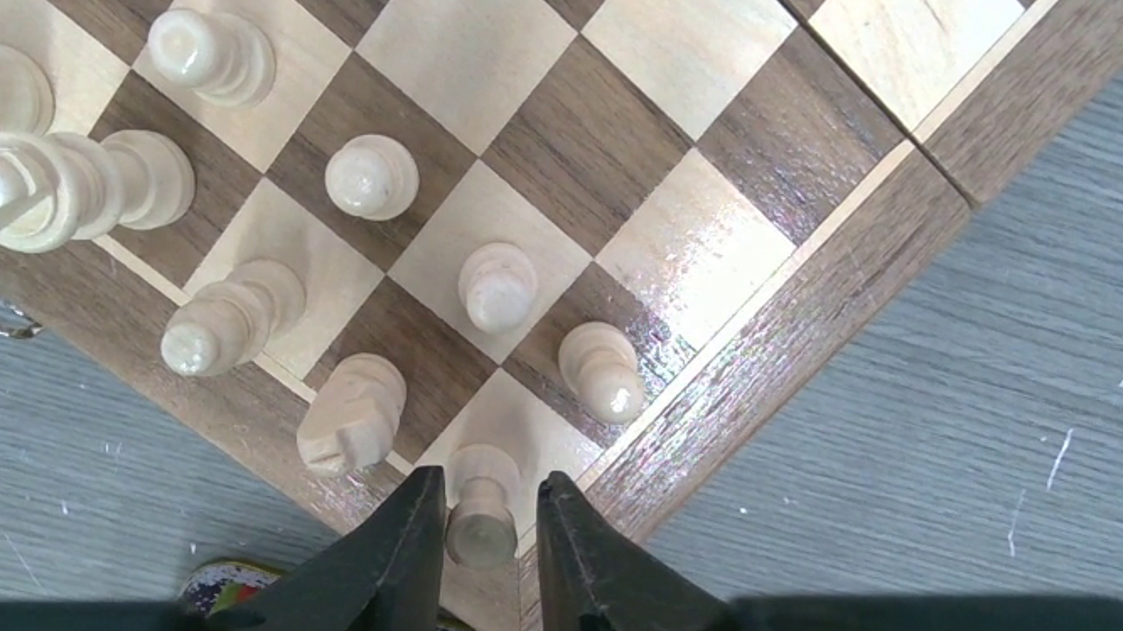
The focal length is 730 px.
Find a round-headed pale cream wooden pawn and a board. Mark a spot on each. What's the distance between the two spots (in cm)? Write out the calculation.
Round-headed pale cream wooden pawn: pixel (596, 353), depth: about 14.4 cm
Board: pixel (665, 132), depth: about 14.2 cm
Difference in the image plane: about 4.5 cm
Depth difference = 14.4 - 14.2 = 0.2 cm
Distance = sqrt(difference in the image plane^2 + depth difference^2) = sqrt(4.5^2 + 0.2^2) = 4.5 cm
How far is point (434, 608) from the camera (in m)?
0.126
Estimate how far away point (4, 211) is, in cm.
9.5
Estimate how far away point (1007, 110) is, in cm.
14.2
